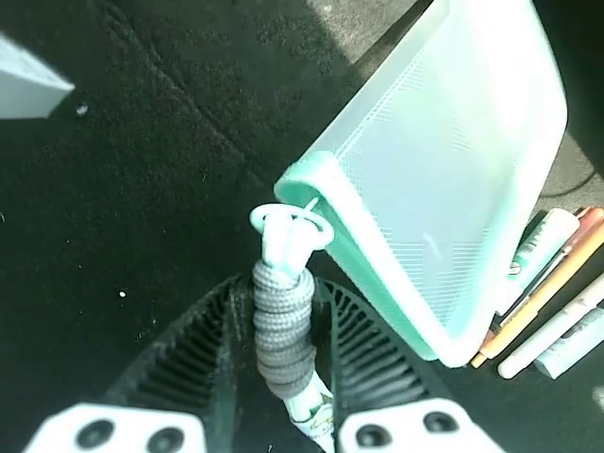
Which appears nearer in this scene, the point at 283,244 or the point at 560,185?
the point at 283,244

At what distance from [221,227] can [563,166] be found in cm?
23.4

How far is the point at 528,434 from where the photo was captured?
302mm

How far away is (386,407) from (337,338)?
2.4cm

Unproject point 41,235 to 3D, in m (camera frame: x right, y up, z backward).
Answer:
(-0.163, -0.005, -0.255)

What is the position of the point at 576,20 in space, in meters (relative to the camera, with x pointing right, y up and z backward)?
(0.177, 0.140, -0.287)

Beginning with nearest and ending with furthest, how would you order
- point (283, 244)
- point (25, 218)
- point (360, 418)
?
point (360, 418) → point (283, 244) → point (25, 218)

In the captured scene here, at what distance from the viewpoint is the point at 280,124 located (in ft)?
0.879

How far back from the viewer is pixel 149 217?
0.262 metres

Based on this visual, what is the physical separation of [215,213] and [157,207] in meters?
0.035

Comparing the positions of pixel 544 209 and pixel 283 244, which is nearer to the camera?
pixel 283 244

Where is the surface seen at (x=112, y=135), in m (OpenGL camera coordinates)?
(-0.121, 0.055, -0.256)

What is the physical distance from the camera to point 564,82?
0.288 meters

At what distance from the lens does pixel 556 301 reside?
0.298m

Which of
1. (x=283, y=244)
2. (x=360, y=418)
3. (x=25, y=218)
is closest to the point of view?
(x=360, y=418)

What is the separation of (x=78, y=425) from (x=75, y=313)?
0.705ft

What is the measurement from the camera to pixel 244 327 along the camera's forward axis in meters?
0.122

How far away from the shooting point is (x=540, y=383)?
30.1cm

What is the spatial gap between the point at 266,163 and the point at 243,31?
0.081 metres

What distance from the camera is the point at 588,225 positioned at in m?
0.290

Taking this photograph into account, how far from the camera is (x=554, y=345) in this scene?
0.294m

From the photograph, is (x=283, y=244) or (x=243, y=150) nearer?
(x=283, y=244)
